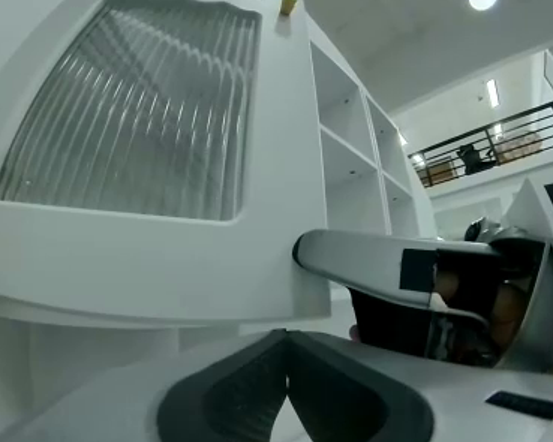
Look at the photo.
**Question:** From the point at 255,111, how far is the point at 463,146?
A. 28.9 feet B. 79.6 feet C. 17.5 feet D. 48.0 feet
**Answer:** C.

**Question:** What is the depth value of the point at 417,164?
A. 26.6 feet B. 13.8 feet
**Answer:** B.

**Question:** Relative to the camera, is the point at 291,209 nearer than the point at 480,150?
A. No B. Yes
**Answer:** B.

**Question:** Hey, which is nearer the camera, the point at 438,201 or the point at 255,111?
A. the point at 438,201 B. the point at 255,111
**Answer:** B.

